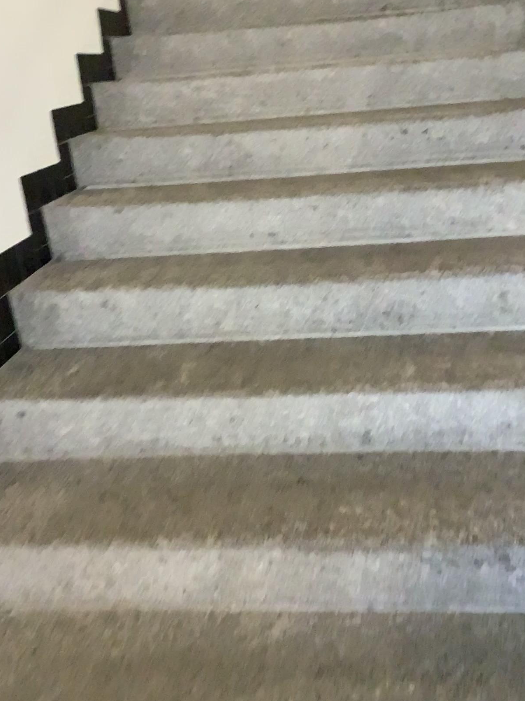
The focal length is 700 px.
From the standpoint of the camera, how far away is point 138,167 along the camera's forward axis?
221 centimetres

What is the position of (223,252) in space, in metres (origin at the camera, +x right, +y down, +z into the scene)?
(-0.11, -0.27, 1.94)

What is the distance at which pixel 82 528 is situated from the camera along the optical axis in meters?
1.31

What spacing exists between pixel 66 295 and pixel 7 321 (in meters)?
0.16

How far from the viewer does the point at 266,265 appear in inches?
70.5

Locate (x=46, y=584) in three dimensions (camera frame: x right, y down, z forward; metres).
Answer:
(-0.42, 0.45, 1.35)

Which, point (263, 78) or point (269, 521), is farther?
point (263, 78)

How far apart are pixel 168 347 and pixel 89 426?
0.90 ft

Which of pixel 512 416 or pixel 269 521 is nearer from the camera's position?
pixel 269 521

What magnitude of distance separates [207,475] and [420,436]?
1.49ft

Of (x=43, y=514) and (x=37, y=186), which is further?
(x=37, y=186)

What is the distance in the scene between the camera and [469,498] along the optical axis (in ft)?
4.28

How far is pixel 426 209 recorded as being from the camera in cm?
190

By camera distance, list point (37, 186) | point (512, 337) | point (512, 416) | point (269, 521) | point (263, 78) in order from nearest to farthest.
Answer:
point (269, 521) < point (512, 416) < point (512, 337) < point (37, 186) < point (263, 78)

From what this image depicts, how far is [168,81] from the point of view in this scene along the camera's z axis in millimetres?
2467

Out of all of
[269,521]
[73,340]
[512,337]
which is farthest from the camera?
[73,340]

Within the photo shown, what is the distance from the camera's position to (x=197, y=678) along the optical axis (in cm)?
115

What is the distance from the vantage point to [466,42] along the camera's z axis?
2483 mm

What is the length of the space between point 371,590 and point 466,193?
112cm

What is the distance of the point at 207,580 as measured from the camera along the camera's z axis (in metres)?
1.32

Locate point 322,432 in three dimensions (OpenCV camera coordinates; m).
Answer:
(0.13, 0.18, 1.49)

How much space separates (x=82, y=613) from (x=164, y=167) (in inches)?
54.8

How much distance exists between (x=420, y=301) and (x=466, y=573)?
2.17 ft
